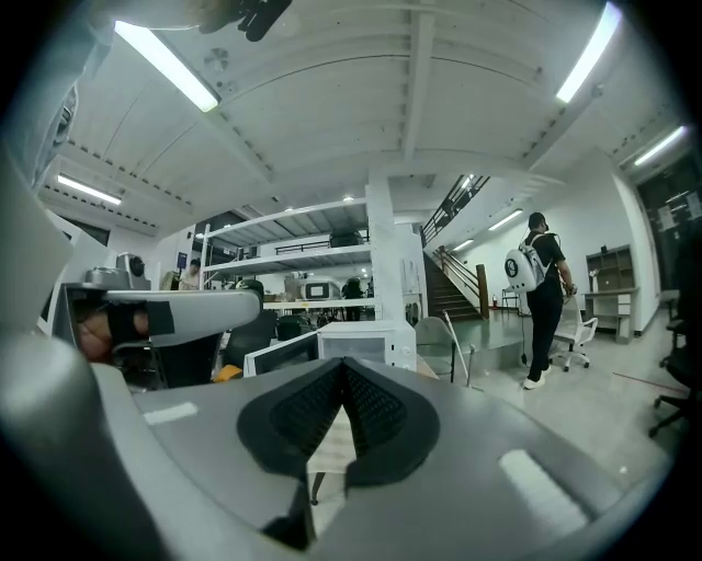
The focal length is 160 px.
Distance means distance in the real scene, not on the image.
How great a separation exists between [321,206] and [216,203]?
239.4cm

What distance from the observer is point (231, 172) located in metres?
1.830

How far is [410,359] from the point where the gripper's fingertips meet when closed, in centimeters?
61.1

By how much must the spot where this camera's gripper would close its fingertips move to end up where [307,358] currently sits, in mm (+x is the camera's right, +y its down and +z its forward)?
(-166, 286, 525)

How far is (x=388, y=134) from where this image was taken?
1563mm

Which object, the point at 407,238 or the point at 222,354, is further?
the point at 407,238

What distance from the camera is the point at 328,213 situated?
1490 mm

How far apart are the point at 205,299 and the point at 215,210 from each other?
343.5 cm

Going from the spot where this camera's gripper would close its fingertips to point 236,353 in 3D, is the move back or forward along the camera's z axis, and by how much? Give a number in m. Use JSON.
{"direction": "forward", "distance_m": 0.953}

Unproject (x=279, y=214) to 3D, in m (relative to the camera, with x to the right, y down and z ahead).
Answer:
(-0.662, -0.591, 1.433)

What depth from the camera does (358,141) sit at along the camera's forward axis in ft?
5.512

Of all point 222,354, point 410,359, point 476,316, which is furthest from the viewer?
point 476,316

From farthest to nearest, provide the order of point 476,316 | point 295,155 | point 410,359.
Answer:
point 476,316 → point 295,155 → point 410,359

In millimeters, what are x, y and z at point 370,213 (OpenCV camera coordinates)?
(166, -518, 1284)

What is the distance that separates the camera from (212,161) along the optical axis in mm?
1534

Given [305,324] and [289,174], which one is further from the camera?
[289,174]

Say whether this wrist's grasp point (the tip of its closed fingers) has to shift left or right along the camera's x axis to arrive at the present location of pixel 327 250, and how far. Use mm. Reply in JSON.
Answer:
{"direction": "left", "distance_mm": 171}

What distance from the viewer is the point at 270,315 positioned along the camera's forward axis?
1.138 meters

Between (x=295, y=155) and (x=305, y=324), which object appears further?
(x=295, y=155)

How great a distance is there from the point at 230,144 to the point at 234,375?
86.80 inches

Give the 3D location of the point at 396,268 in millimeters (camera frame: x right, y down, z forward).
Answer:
(469, -80, 1617)

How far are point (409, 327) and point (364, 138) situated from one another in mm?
2099

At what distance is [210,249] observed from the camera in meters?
4.439

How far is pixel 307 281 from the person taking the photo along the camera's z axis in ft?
4.930

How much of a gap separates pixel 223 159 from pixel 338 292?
2.275 meters

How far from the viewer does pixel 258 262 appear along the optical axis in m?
1.407

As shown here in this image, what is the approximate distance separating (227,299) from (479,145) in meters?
2.892
